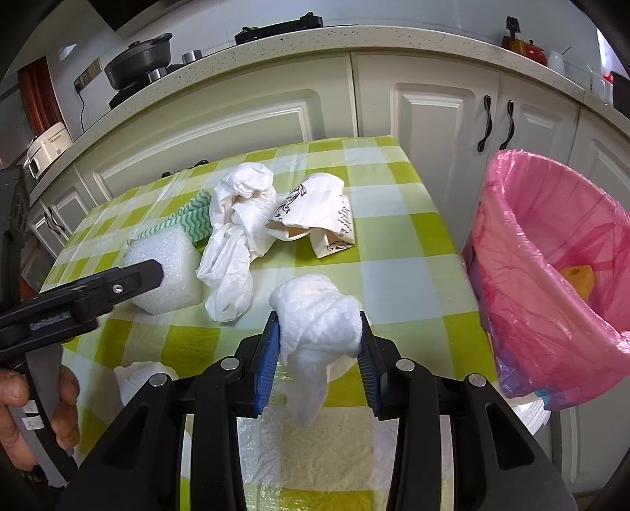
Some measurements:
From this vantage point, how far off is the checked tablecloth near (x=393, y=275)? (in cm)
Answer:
roughly 18.8 centimetres
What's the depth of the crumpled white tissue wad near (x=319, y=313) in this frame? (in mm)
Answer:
roughly 108 millimetres
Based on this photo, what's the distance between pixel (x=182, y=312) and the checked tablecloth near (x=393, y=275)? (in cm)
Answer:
roughly 18.7 centimetres
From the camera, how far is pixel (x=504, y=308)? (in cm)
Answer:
roughly 12.5 centimetres
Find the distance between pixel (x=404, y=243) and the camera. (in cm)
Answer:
roughly 20.8 centimetres
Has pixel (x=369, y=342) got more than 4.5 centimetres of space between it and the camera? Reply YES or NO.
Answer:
YES
